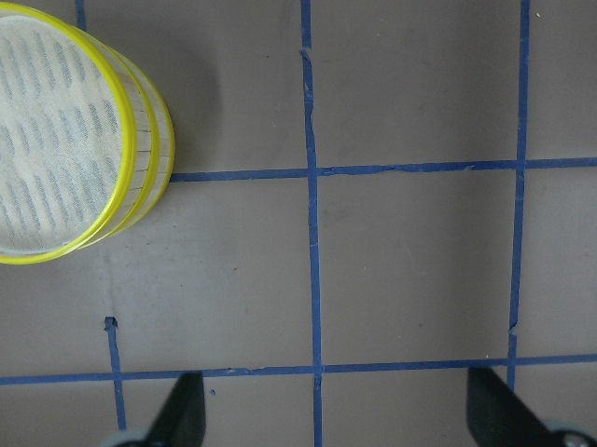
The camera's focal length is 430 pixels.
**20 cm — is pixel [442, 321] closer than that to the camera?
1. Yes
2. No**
2

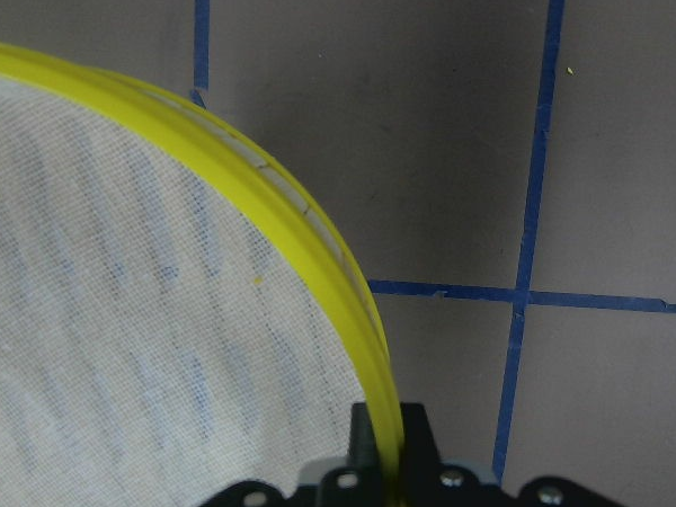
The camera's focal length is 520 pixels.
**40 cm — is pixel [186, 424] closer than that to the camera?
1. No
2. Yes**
2

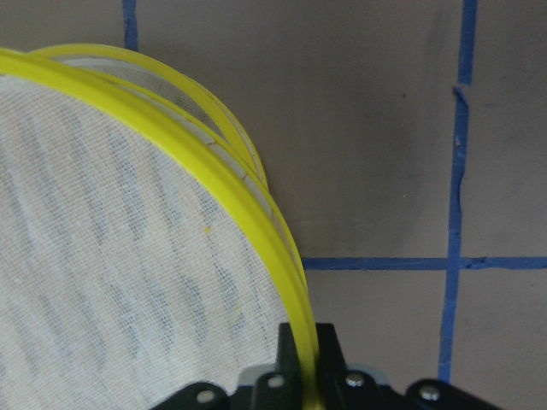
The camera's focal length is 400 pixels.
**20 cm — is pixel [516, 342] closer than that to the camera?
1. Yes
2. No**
2

